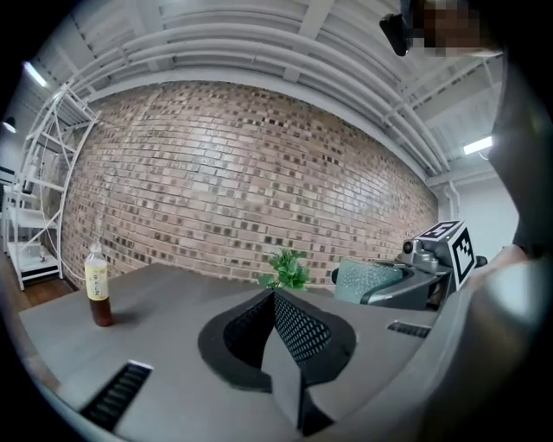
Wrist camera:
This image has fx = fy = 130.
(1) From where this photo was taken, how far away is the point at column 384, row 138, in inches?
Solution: 48.2 inches from the camera.
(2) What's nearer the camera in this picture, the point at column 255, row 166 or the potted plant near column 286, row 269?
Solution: It looks like the potted plant near column 286, row 269 is nearer.
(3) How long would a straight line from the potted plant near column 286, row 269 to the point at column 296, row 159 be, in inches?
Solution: Close to 30.6 inches.
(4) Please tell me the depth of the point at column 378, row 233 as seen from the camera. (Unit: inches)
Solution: About 41.7 inches.
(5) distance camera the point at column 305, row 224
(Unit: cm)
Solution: Roughly 88.7 centimeters from the viewpoint.
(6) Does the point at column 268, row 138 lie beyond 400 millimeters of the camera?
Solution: Yes
